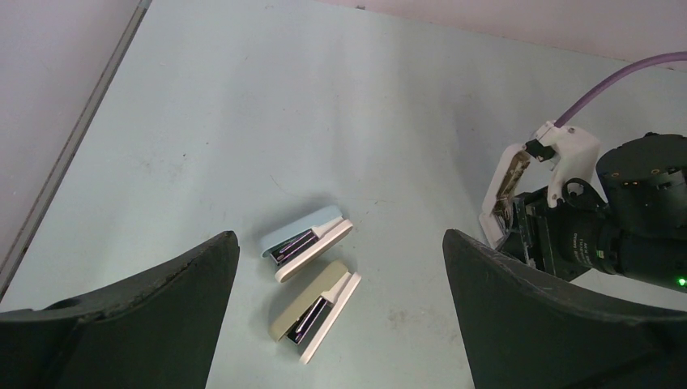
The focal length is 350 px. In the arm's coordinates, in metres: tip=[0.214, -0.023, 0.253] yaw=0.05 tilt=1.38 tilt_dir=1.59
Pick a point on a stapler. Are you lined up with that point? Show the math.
Stapler: at (316, 308)
Where the gripper would land, going straight down: (307, 320)
Offset right in the image ≈ 0.009 m
Offset up in the image ≈ 0.012 m
Image right, in the arm's axes = (cos(yaw), sin(yaw)) = (cos(0.05), sin(0.05)) = (0.999, 0.050)
Image up, in the arm's axes = (-sin(yaw), cos(yaw)) = (-0.050, 0.999)
Move = offset right × image right + offset up × image up = 0.009 × (0.999, 0.050) + 0.012 × (-0.050, 0.999) = (0.008, 0.012) m
Goal = tip + move = (0.214, -0.023) + (0.008, 0.012) = (0.222, -0.011) m
Length of the move = √(0.008² + 0.012²) = 0.014 m
Lined up (within 0.02 m)? 0.014 < 0.02, so yes
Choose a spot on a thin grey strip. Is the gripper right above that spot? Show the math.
Thin grey strip: at (24, 237)
Where the gripper would land, going straight down: (307, 320)
Offset right in the image ≈ -0.297 m
Offset up in the image ≈ 0.081 m
Image right, in the arm's axes = (cos(yaw), sin(yaw)) = (cos(0.05), sin(0.05)) = (0.999, 0.050)
Image up, in the arm's axes = (-sin(yaw), cos(yaw)) = (-0.050, 0.999)
Move = offset right × image right + offset up × image up = -0.297 × (0.999, 0.050) + 0.081 × (-0.050, 0.999) = (-0.301, 0.066) m
Goal = tip + move = (0.214, -0.023) + (-0.301, 0.066) = (-0.087, 0.043) m
Length of the move = √((-0.301)² + 0.066²) = 0.308 m
Lined up (within 0.02 m)? 0.308 ≥ 0.02, so no
